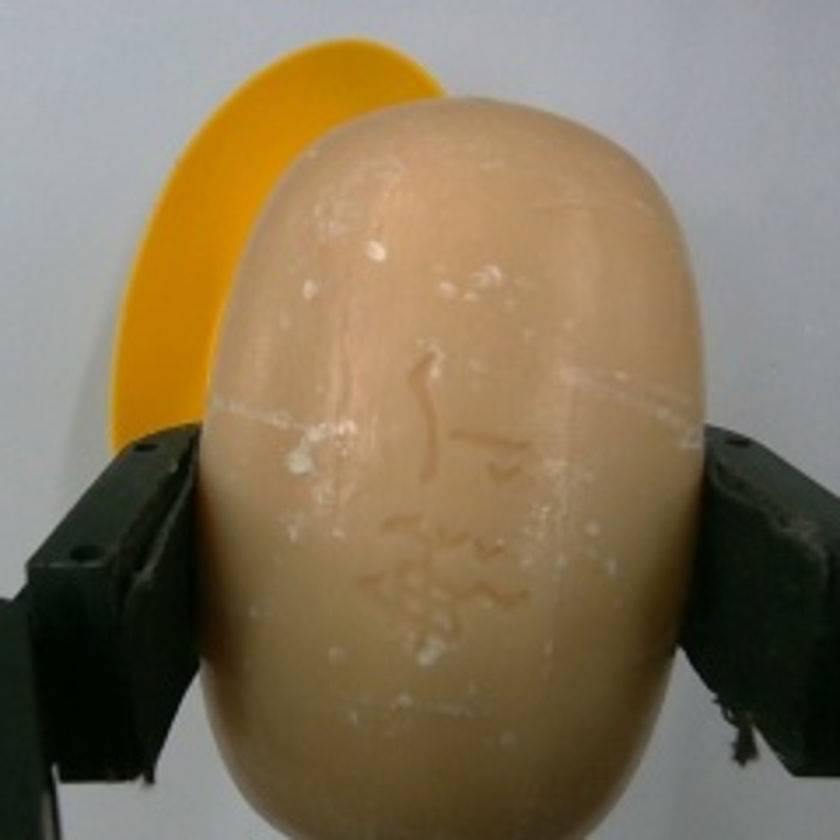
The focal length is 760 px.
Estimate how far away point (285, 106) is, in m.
0.17
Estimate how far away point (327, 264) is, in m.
0.08
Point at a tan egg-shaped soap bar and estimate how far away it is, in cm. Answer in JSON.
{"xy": [449, 432], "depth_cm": 7.3}
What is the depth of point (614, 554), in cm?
7.7
